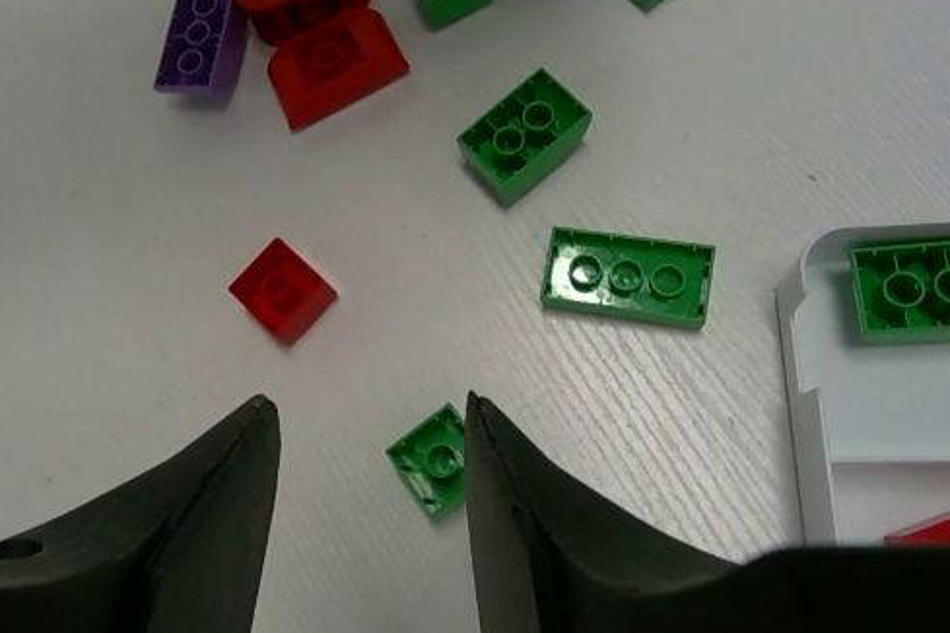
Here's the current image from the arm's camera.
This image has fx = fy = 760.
To guide a person at the camera from the wide green brick seen at (933, 284) to the small green brick seen at (430, 459), do I say go right or left?
=> left
To nest the small green brick seen at (430, 459) onto the wide green brick seen at (933, 284), which horizontal direction must the small green brick seen at (430, 459) move as the camera sees it: right or left?
=> right
If this image were a map with north pointing up, which of the small green brick seen at (430, 459) or the wide green brick seen at (933, 284) would lie further north?
=> the wide green brick
